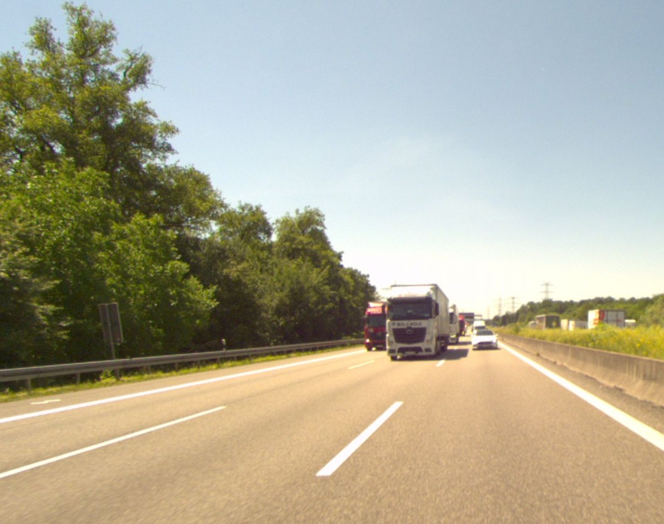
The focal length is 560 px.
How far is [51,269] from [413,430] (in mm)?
24827

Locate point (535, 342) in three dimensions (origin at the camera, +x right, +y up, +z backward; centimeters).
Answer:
(1181, -460, -3053)

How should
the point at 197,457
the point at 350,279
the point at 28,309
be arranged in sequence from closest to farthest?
1. the point at 197,457
2. the point at 28,309
3. the point at 350,279

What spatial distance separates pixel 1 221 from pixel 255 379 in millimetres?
12137

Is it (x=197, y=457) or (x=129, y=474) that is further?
(x=197, y=457)

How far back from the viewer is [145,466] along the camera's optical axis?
7859 millimetres

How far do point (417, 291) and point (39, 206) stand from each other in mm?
18002

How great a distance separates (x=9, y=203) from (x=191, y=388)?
14.9 meters

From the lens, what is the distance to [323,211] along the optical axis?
246 ft

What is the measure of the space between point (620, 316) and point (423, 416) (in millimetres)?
34291

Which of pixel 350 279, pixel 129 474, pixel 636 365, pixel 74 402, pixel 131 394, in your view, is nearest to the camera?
pixel 129 474

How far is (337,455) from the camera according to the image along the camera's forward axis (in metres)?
7.45

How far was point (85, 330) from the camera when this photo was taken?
31011 mm

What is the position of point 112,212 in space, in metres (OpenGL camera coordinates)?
(-10.43, 2.24, -33.28)

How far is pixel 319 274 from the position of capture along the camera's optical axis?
60.9 m

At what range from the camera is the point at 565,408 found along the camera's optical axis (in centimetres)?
972

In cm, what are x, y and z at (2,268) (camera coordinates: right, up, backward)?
(-1133, -48, -2450)

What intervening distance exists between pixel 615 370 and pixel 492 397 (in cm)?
311

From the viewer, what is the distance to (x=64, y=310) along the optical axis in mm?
31924

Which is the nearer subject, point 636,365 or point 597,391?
point 636,365

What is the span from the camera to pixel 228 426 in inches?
420

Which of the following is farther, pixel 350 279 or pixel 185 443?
pixel 350 279

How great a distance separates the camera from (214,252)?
5151cm
